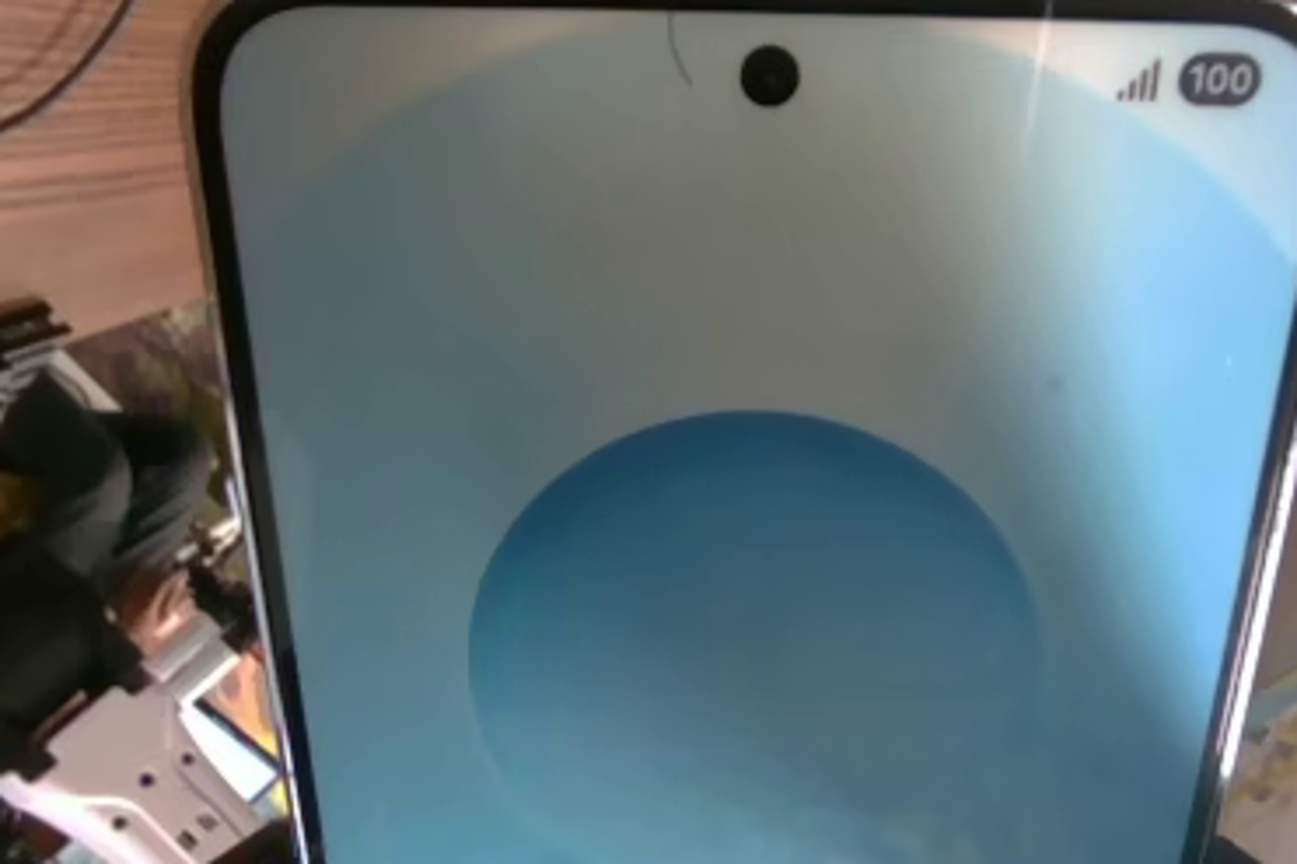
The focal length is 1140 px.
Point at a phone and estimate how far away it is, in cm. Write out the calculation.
Position in the image: (774, 288)
Edges: (253, 540), (1277, 540)
Apparent size = 1277 - 253 = 1024 px
Actual size ≈ 7.1 cm
Depth = focal length · actual size / apparent size = 1140 · 7.1 / 1024 = 7.9 cm
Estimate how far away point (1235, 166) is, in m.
0.070
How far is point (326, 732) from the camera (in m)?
0.083
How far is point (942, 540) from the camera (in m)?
0.079
